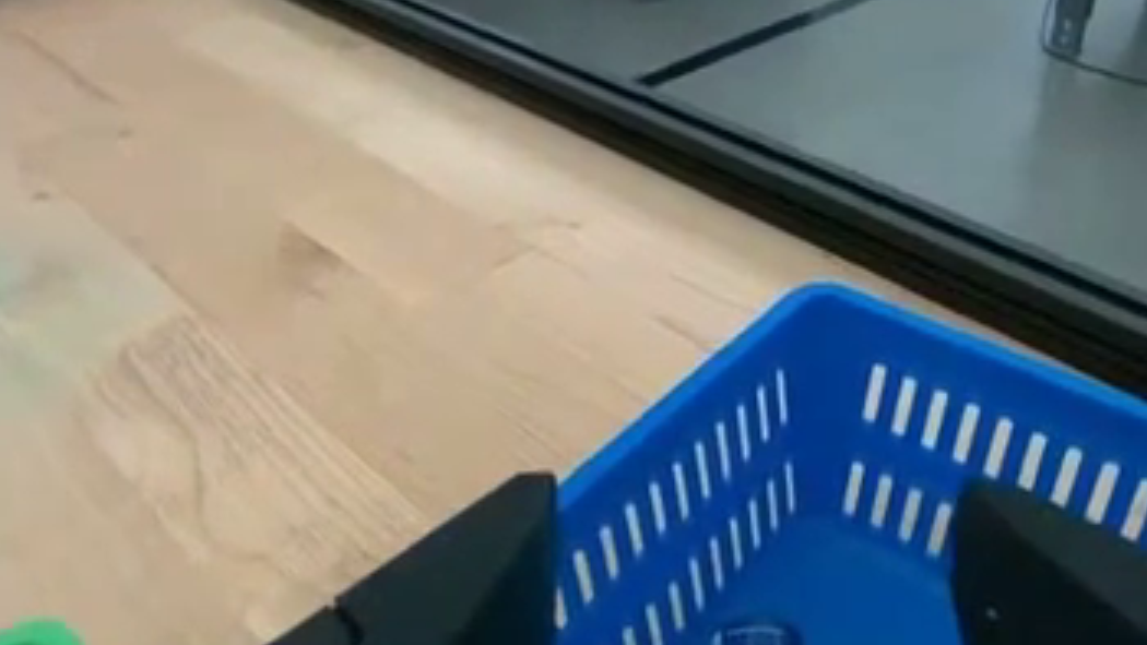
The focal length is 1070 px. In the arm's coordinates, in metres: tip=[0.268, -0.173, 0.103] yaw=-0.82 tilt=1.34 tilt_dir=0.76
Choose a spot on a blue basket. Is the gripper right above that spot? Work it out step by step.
Blue basket: at (909, 509)
Spot straight below the gripper: below the picture
Error right in the picture ≈ 0.042 m
Error up in the picture ≈ 0.092 m
Picture right, in the arm's axes = (cos(yaw), sin(yaw)) = (cos(-0.82), sin(-0.82)) = (0.682, -0.731)
Picture up, in the arm's axes = (-sin(yaw), cos(yaw)) = (0.731, 0.682)
Move = error right * picture right + error up * picture up = 0.042 * (0.682, -0.731) + 0.092 * (0.731, 0.682) = (0.096, 0.032) m
New position = tip + move = (0.268, -0.173) + (0.096, 0.032) = (0.364, -0.141) m
Distance to move = sqrt(0.096^2 + 0.032^2) = 0.101 m
Lined up (within 0.02 m)? 0.101 >= 0.02, so no
